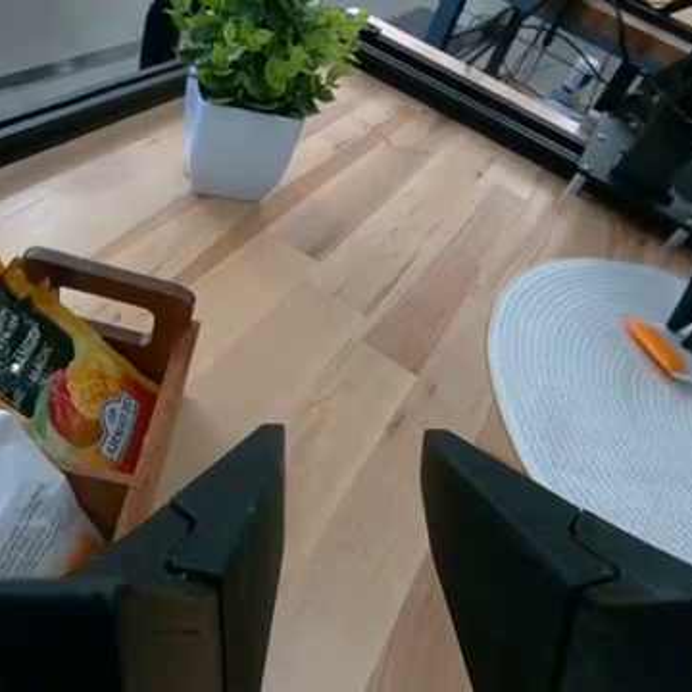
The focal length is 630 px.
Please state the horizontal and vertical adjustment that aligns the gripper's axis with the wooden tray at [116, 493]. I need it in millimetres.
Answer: left: 76 mm / down: 61 mm
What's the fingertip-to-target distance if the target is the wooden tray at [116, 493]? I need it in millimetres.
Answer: ~129 mm
